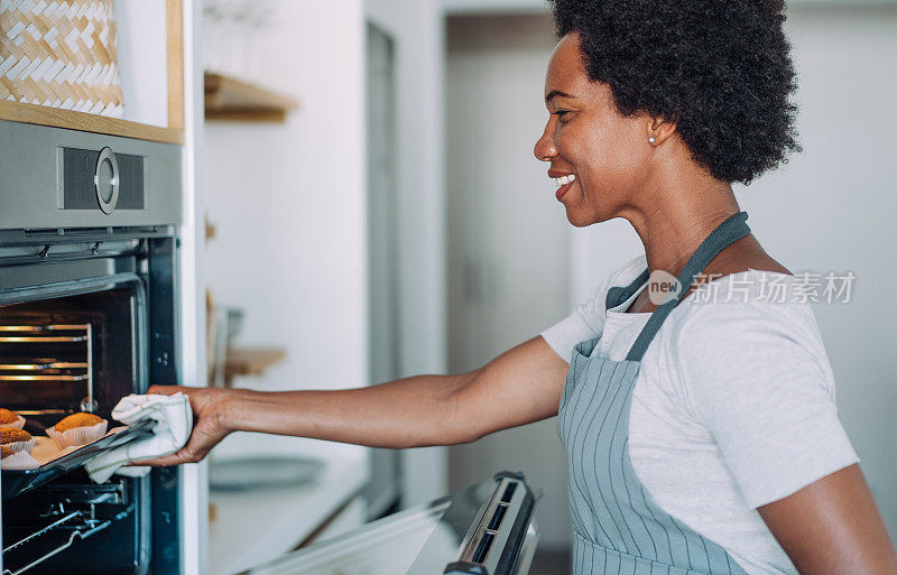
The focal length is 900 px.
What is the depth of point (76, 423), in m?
1.063
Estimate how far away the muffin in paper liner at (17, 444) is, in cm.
94.2
